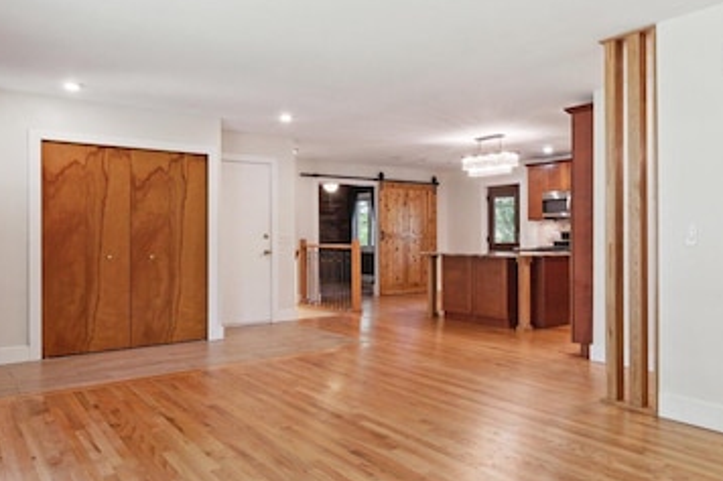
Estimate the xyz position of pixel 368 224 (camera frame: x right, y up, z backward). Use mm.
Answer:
(208, 325, -11998)

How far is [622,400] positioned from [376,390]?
1770 millimetres

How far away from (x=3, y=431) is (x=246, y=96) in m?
3.37

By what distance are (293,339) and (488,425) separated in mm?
3490

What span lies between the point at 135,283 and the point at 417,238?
6.23 meters

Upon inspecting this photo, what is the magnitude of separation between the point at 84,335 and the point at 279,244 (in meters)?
2.57

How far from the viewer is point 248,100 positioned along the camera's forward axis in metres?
6.23

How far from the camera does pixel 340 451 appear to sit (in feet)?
11.0

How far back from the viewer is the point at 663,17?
3502 mm

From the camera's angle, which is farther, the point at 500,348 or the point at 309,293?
the point at 309,293

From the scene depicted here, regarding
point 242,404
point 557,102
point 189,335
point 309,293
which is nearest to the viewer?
point 242,404

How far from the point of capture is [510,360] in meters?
5.50

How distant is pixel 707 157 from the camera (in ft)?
11.1

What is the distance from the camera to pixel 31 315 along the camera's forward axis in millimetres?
6278

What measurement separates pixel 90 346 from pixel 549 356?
455 centimetres

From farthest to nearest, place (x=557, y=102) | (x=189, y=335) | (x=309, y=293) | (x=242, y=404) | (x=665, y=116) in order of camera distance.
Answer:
(x=309, y=293)
(x=189, y=335)
(x=557, y=102)
(x=242, y=404)
(x=665, y=116)

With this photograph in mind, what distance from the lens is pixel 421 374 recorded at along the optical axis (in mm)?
5051

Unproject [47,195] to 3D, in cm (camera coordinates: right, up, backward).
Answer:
(-293, 44, -638)

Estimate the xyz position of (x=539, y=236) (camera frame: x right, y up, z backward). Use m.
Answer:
(3.25, 0.07, -10.64)

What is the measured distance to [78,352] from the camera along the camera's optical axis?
654 centimetres

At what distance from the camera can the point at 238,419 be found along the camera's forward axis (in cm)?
405

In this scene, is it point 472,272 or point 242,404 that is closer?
point 242,404

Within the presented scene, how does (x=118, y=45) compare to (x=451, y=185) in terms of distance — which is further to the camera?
(x=451, y=185)
